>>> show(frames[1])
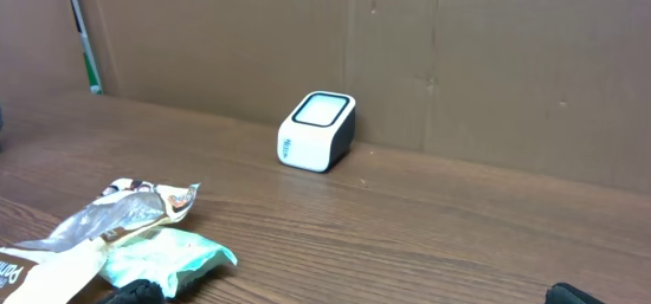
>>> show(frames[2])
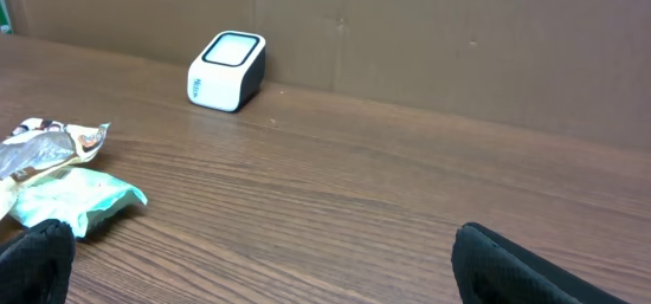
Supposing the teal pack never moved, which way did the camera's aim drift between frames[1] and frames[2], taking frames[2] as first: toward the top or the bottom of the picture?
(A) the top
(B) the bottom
(A)
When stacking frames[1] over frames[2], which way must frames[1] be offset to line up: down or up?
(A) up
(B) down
(A)
